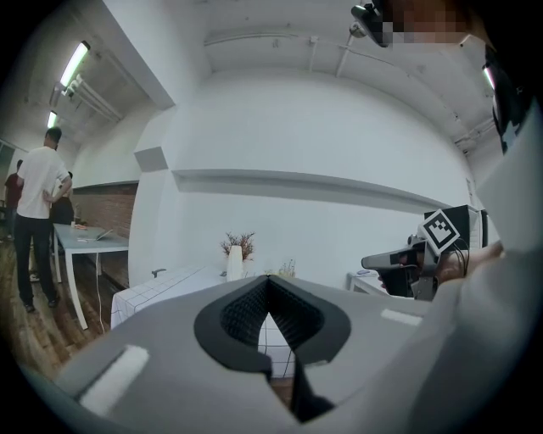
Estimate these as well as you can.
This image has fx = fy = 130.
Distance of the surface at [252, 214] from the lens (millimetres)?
1004 millimetres
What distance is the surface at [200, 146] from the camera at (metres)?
0.935 metres
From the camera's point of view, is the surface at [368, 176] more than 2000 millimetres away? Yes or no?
No
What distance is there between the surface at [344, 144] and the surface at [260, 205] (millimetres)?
877 millimetres
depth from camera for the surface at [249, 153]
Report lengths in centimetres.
90.7 centimetres
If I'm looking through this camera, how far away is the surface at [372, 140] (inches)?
35.7 inches
